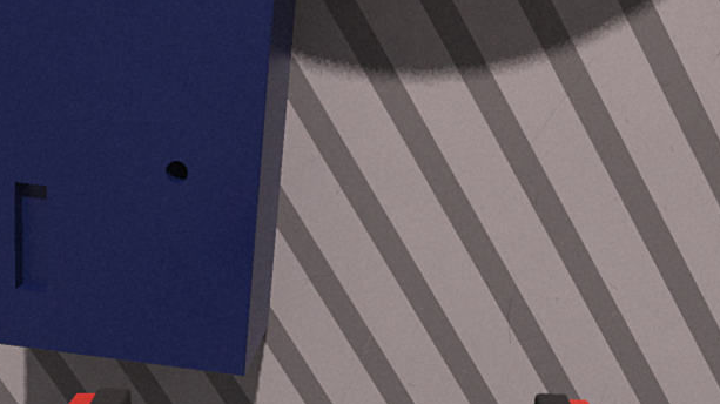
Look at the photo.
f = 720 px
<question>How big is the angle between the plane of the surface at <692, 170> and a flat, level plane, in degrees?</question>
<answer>0°</answer>
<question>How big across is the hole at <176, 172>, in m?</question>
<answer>0.006 m</answer>
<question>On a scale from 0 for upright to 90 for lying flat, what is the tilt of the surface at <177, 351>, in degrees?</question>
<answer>90°</answer>
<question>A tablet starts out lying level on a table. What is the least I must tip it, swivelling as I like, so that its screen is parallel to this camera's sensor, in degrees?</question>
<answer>13°</answer>
